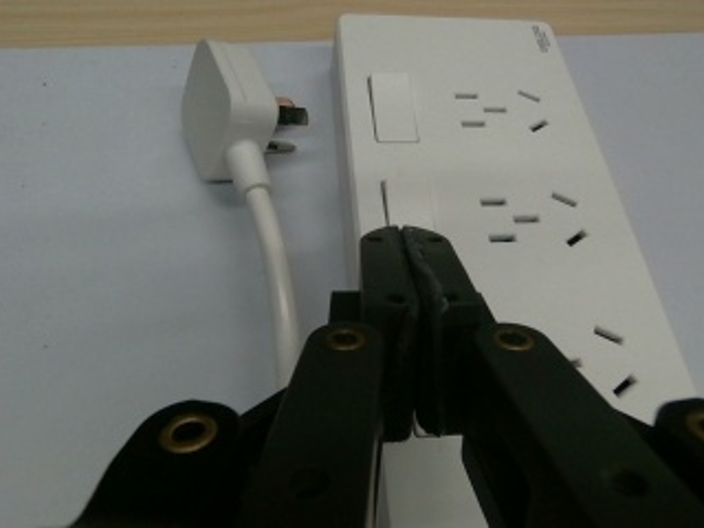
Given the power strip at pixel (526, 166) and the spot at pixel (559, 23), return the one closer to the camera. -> power strip at pixel (526, 166)
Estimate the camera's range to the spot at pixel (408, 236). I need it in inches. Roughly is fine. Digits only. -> 4
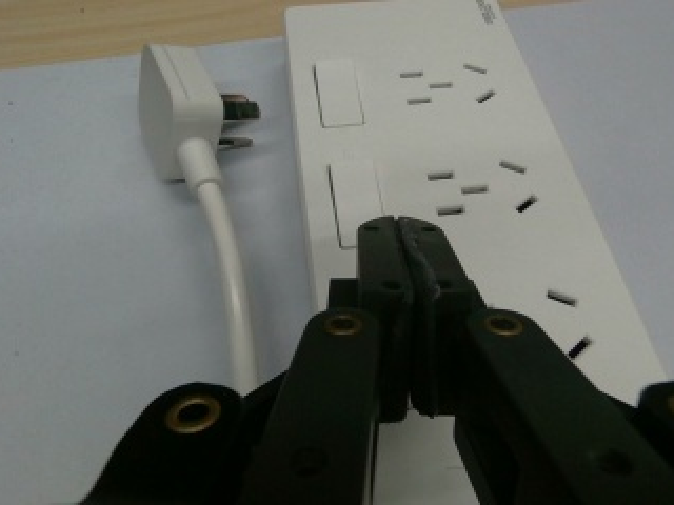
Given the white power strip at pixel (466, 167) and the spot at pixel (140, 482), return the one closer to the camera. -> spot at pixel (140, 482)
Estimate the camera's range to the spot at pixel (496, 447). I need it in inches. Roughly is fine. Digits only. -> 3
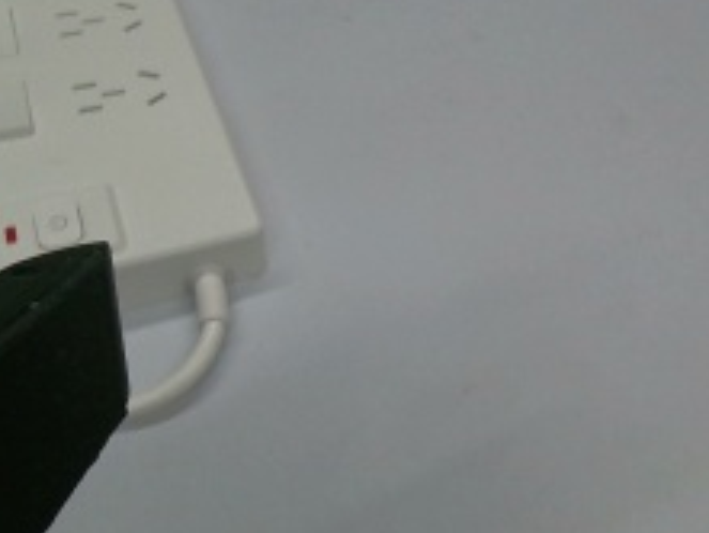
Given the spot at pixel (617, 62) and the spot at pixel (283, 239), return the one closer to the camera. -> spot at pixel (283, 239)
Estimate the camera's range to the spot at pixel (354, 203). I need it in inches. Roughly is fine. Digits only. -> 11
